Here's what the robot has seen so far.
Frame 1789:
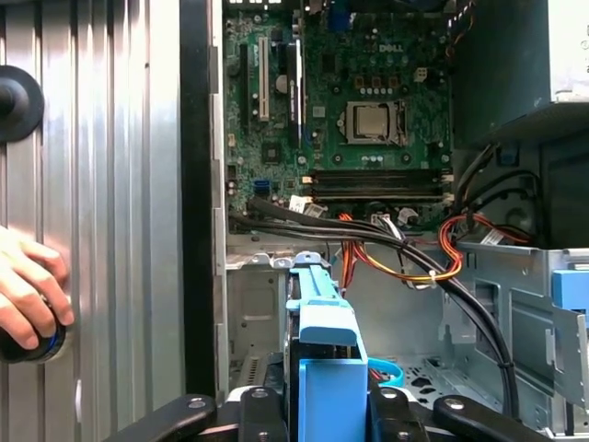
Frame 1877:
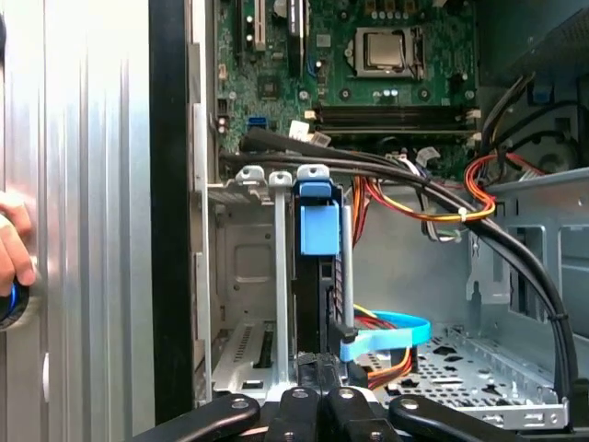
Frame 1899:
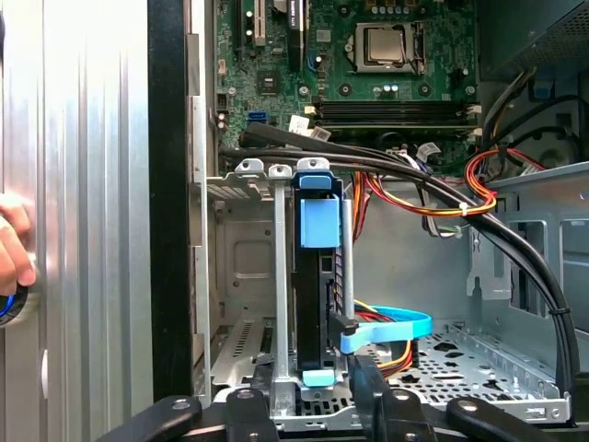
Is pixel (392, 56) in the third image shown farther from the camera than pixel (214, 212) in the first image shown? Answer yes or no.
Yes.
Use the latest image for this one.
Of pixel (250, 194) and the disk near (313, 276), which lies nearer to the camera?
disk near (313, 276)
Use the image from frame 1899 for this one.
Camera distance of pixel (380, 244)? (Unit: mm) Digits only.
356
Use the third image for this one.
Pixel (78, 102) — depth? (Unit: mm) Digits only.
349
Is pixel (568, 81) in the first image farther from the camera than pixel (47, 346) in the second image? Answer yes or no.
No.
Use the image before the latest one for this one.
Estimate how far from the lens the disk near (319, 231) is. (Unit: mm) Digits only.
197
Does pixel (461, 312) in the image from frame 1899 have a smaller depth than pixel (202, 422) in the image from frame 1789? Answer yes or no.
No.
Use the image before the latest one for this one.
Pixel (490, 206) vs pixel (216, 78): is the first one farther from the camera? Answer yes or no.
No.
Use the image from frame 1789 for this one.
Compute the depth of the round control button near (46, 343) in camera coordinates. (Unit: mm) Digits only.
367
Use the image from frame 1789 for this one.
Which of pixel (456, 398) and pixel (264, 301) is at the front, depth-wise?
pixel (456, 398)
